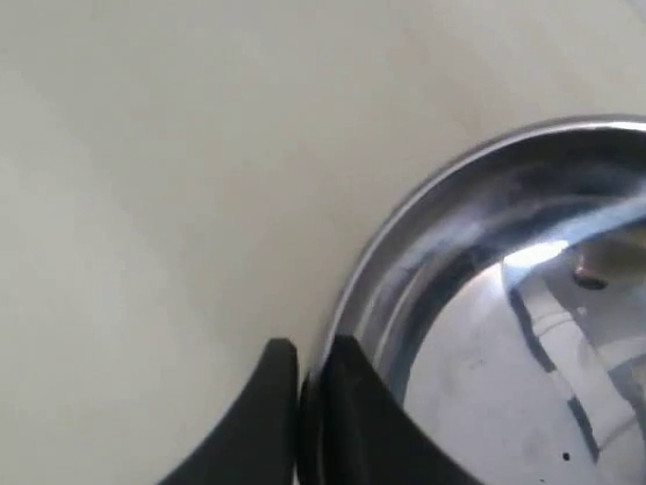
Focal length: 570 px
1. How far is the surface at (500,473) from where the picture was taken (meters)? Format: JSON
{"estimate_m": 0.140}
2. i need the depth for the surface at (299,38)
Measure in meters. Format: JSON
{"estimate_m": 0.197}
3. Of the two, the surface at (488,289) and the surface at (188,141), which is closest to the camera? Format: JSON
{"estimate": "surface at (488,289)"}
